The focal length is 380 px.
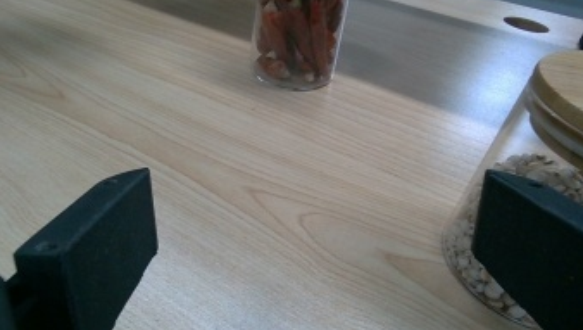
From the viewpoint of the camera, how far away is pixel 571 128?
0.275 feet

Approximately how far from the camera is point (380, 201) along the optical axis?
15.0 cm

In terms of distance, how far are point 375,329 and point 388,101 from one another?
5.57 inches

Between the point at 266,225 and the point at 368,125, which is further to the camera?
the point at 368,125

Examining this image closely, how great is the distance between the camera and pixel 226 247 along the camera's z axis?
0.406 ft

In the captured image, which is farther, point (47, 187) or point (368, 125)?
point (368, 125)

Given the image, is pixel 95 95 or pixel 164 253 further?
pixel 95 95

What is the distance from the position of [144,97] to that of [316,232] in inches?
4.67

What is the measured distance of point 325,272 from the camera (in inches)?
4.76

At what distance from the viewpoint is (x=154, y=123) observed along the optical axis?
17.5 centimetres

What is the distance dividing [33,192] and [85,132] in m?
0.040

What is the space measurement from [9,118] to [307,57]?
147 millimetres

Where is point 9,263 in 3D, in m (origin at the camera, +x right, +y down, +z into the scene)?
(-0.085, 0.030, 0.110)

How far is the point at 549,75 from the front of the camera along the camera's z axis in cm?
9.4

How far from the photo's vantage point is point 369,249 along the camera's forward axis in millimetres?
130

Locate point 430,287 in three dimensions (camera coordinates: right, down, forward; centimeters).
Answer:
(4.4, 3.9, 12.1)

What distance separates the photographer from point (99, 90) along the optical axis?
19.2cm
